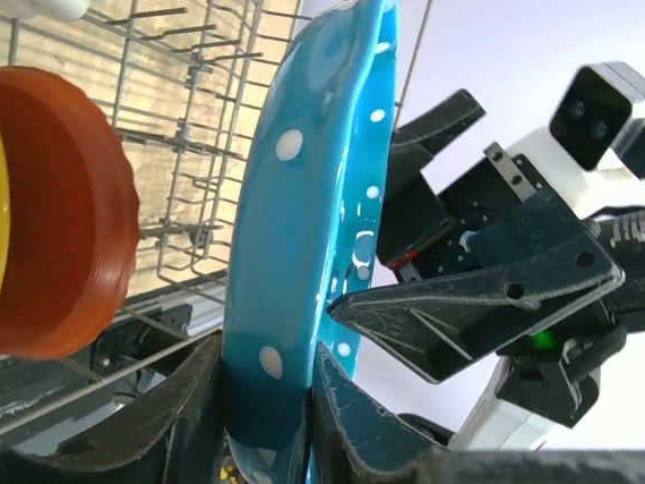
> To push the orange plate at pixel (75,224) off the nearer of the photo's left and right edges, which side of it do I poke, left or right?
right
> Suppose the picture is rotated 270 degrees counterclockwise. Is the orange plate at pixel (75,224) then in the top or bottom half?
top
